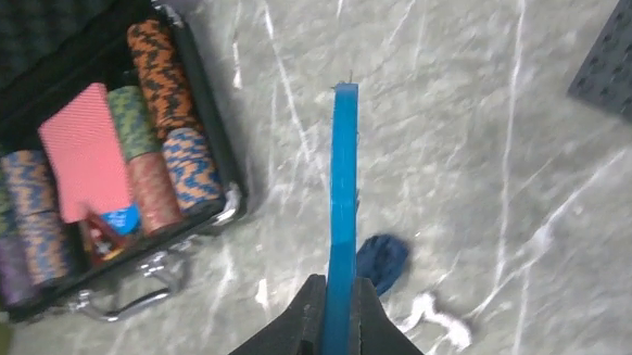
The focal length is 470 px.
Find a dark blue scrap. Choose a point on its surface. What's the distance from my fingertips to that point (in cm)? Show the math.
Where the fingertips would meet: pixel (341, 287), depth ≈ 14.9 cm
Dark blue scrap: pixel (380, 254), depth ≈ 37.2 cm
Forward = object depth - fingertip depth = 37.2 - 14.9 = 22.3 cm
Right of the fingertips ≈ 2.3 cm
Down from the fingertips ≈ 0.2 cm
Straight-line distance = √(forward² + right² + down²) = √(22.3² + 2.3² + 0.2²) = 22.4 cm
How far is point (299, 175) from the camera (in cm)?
40.5
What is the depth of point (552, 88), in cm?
33.8
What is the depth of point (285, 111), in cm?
41.2
